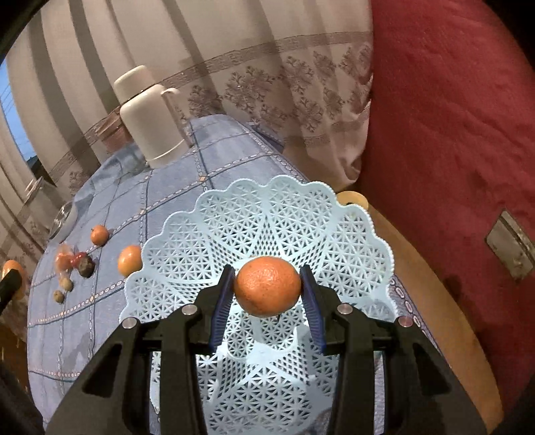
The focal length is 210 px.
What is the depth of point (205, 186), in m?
0.316
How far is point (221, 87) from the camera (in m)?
0.553
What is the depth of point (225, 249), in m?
0.215
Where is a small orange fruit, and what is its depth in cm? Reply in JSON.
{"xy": [268, 283], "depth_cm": 10.2}
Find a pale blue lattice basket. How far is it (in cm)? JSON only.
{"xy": [266, 381], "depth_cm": 12.0}
